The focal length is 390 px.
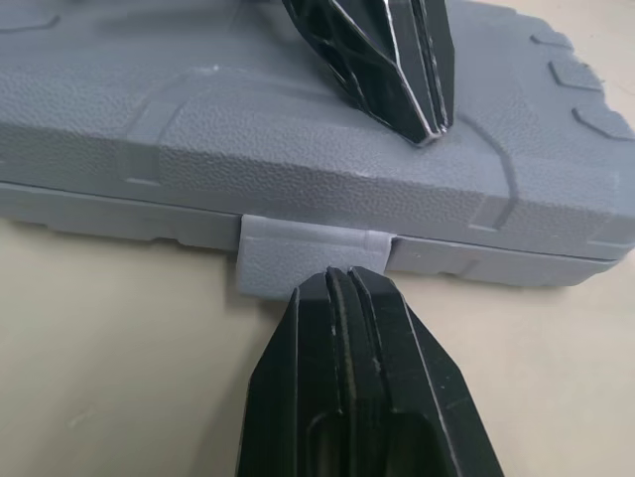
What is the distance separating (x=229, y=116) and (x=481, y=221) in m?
0.064

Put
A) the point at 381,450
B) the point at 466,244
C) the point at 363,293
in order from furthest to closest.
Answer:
the point at 466,244 > the point at 363,293 > the point at 381,450

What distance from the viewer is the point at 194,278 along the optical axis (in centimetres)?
10.8

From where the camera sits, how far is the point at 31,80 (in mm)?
82

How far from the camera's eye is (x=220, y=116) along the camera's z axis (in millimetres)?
85

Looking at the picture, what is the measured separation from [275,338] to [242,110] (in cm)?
5.1

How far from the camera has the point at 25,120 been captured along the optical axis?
79mm

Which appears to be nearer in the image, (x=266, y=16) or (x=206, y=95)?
(x=206, y=95)

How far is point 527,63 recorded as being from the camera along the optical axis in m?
0.132

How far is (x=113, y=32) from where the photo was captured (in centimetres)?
9.7

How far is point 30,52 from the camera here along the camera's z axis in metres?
0.087

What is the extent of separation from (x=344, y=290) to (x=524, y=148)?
0.062 meters

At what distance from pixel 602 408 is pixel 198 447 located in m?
0.104

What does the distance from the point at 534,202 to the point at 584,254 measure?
2.9cm

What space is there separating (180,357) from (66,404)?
25mm

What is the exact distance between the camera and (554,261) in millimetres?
106

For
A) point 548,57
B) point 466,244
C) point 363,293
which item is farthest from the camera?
point 548,57

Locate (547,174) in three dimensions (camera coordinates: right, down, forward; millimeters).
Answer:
(56, -15, 95)

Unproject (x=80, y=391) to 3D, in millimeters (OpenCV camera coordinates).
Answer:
(-54, 35, 88)

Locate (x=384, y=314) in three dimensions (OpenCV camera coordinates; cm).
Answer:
(1.2, 1.4, 7.0)

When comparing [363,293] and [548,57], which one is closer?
[363,293]

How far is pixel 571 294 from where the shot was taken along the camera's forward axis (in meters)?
0.124

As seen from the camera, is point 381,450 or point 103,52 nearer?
point 381,450
